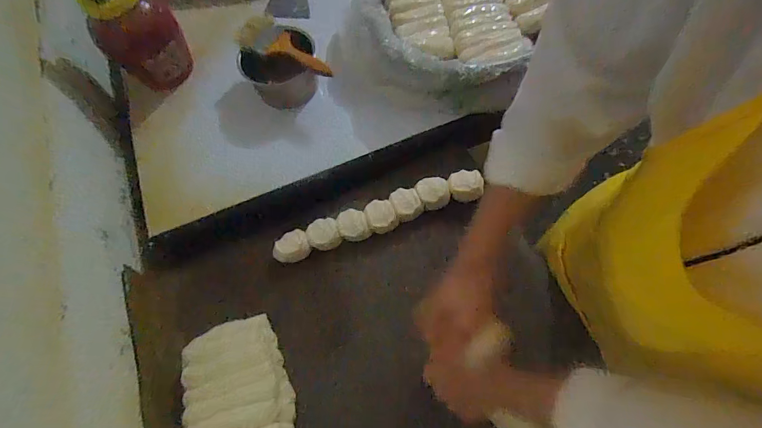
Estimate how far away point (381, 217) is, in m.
0.626
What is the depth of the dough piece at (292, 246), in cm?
64.6
